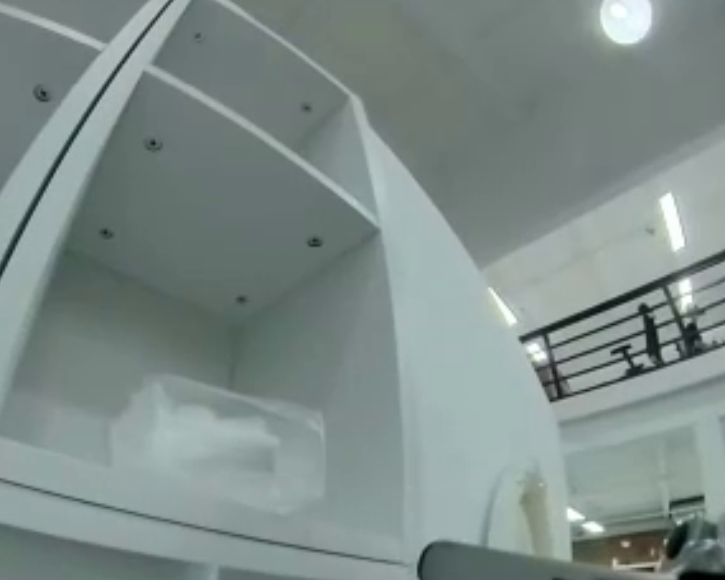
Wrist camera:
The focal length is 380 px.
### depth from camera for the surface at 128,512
11.2cm

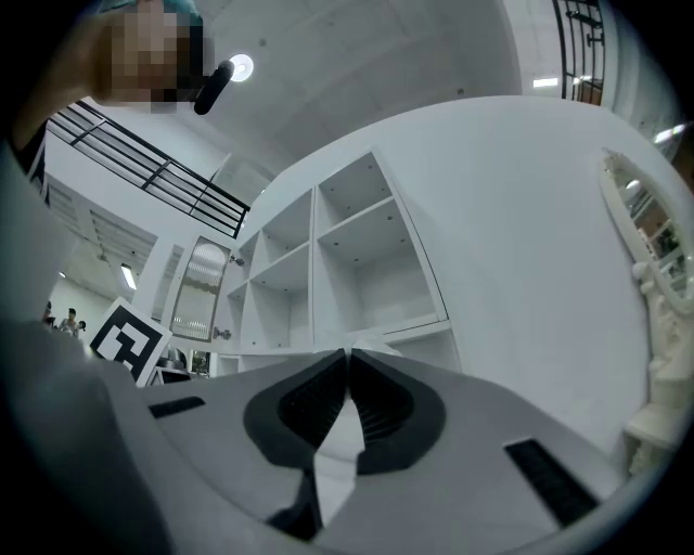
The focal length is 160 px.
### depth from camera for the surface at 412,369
7.5cm

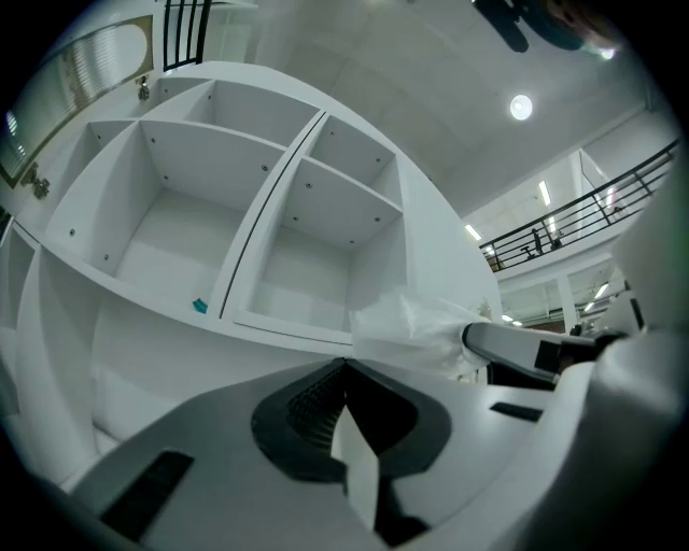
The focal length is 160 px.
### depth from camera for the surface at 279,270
43.5cm

